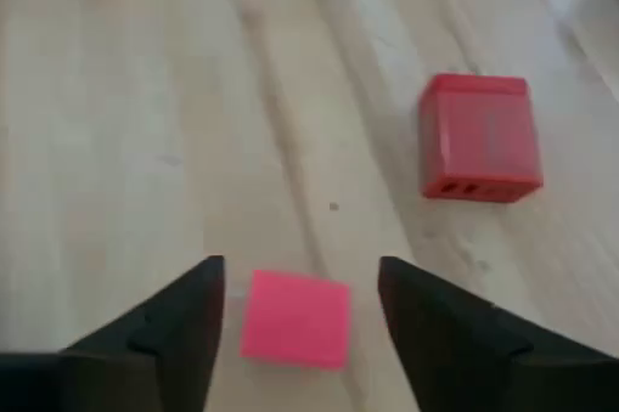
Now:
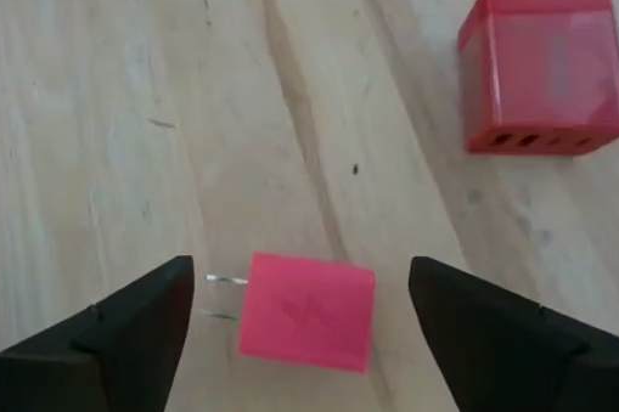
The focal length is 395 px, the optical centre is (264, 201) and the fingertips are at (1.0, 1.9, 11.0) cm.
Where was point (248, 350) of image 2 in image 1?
[251, 351]
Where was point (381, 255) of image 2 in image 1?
[355, 276]
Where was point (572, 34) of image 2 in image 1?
[500, 110]
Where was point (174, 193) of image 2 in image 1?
[180, 219]
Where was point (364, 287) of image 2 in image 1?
[342, 299]
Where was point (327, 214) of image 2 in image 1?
[310, 242]
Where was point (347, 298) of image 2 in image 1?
[329, 307]
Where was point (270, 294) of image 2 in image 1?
[268, 304]
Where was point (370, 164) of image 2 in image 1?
[346, 203]
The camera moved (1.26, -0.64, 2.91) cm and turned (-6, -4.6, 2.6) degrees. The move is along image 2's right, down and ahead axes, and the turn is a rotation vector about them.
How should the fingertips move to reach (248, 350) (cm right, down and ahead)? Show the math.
In image 1: (251, 351)
Lens distortion: small
Corrected for the turn = (251, 351) rotated by (6, 4.6, -2.6) degrees = (288, 305)
Parallax in y = 305 − 350 = -45 px
Pixels from centre = 305 − 201 = 104 px
Depth = (focal length × move down − pixels from centre × move ahead) ÷ parallax = (395 × (-0.64) − 104 × 2.91) ÷ (-45) = (-252.8 − 302.64) ÷ (-45) = -555.44 ÷ (-45) = 12.3 cm
Right of the camera = (x − centre x) × depth ÷ focal length = (248 − 264) × 12.3 ÷ 395 = -0.5 cm
Down from the camera = (y − centre y) × depth ÷ focal length = (350 − 201) × 12.3 ÷ 395 = 4.6 cm
Offset = (right, down, depth) − fingertips = (-0.5, 4.6, 12.3) − (1.0, 1.9, 11.0) = (-1.5, 2.7, 1.3) cm
Is that point where the fingertips would close? no
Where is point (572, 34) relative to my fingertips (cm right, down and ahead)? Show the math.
In image 1: (500, 110)
Lens distortion: small
Corrected for the turn = (500, 110) rotated by (6, 4.6, -2.6) degrees = (548, 46)
Parallax in x = 548 − 572 = -24 px
Pixels from centre = 548 − 264 = 284 px
Depth = (focal length × move right − pixels from centre × move ahead) ÷ parallax = (395 × 1.26 − 284 × 2.91) ÷ (-24) = (497.7 − 826.44) ÷ (-24) = -328.74 ÷ (-24) = 13.7 cm
Right of the camera ≈ 10.8 cm
Down from the camera ≈ -5.9 cm
Offset = (right, down, depth) − fingertips = (10.8, -5.9, 13.7) − (1.0, 1.9, 11.0) = (9.8, -7.8, 2.7) cm
Is that point where the fingertips would close? no
